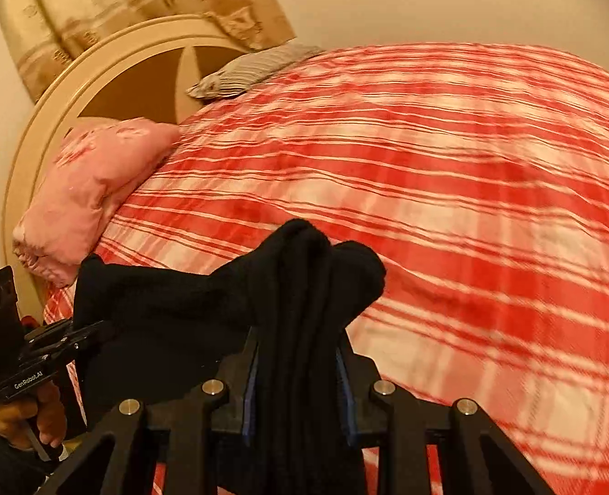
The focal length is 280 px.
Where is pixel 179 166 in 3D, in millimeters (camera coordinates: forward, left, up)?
(649, 319, 211)

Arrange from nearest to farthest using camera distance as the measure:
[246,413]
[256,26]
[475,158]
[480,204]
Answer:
[246,413], [480,204], [475,158], [256,26]

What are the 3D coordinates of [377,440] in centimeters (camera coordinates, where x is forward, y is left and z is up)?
(6.1, -2.0, -5.1)

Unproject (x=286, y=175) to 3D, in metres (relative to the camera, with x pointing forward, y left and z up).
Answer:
(0.427, 0.028, 0.113)

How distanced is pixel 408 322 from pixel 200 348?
16.6 centimetres

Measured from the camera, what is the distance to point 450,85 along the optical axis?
49.7cm

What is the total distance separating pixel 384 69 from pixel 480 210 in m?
0.64

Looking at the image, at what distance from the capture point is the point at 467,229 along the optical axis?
25.8 centimetres

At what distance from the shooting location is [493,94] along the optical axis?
16.76 inches

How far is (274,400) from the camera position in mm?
85

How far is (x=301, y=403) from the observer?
3.44 inches

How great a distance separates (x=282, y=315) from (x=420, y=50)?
3.722 ft

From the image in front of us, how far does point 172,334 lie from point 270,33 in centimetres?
173.7

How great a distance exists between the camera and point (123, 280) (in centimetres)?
19.6

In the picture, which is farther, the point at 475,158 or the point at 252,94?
the point at 252,94

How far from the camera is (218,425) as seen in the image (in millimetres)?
63

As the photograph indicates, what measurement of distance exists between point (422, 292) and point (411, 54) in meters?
0.95

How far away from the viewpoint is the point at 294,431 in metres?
0.08

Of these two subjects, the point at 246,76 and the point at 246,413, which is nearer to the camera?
the point at 246,413

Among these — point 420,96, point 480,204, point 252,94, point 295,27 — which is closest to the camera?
point 480,204

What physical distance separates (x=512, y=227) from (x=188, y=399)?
1.026ft

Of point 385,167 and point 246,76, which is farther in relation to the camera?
point 246,76

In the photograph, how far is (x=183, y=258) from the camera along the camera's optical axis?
380 mm
